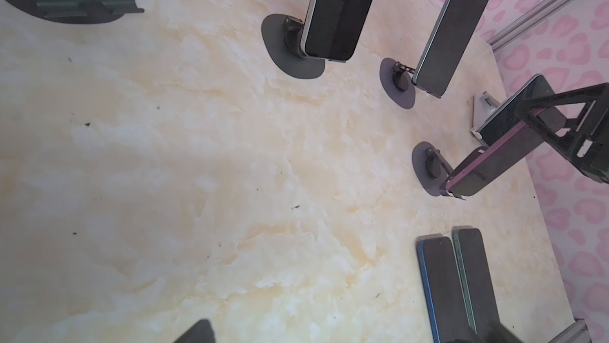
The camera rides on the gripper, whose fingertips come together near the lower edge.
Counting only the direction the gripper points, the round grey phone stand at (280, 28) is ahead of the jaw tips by 0.312 meters.
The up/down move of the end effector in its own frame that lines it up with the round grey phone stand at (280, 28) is 0.091 meters up.
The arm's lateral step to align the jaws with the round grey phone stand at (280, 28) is 0.073 meters left.
